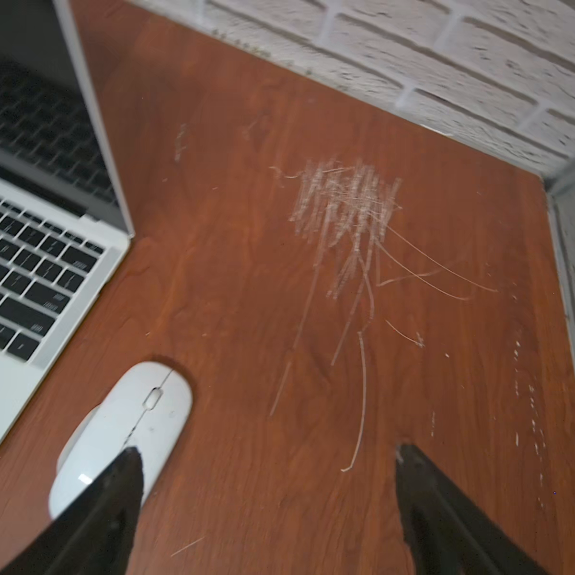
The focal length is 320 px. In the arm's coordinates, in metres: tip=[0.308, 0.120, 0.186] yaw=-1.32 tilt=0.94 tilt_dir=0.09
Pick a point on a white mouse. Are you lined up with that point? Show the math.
White mouse: at (142, 412)
Going straight down, the gripper lands at: (225, 459)
Offset right in the picture ≈ -0.063 m
Offset up in the picture ≈ 0.028 m
Picture right, in the arm's axes = (cos(yaw), sin(yaw)) = (cos(-1.32), sin(-1.32)) = (0.248, -0.969)
Picture up, in the arm's axes = (-sin(yaw), cos(yaw)) = (0.969, 0.248)
Move = offset right · picture right + offset up · picture up = -0.063 · (0.248, -0.969) + 0.028 · (0.969, 0.248) = (0.012, 0.068) m
Goal = tip + move = (0.308, 0.120) + (0.012, 0.068) = (0.320, 0.188) m
Distance to move = √(0.012² + 0.068²) = 0.069 m
Lined up (within 0.02 m)? 0.069 ≥ 0.02, so no
